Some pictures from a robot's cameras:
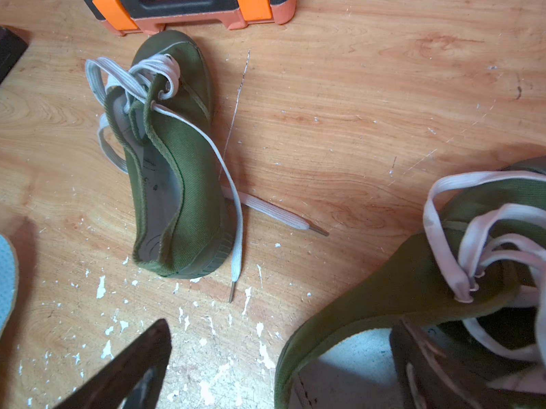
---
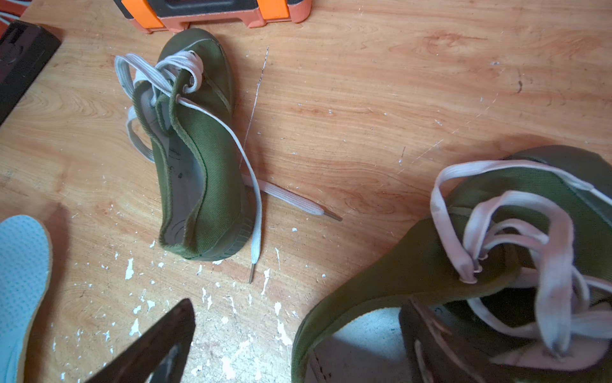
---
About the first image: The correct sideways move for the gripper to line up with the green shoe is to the left.
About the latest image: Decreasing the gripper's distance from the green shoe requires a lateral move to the left.
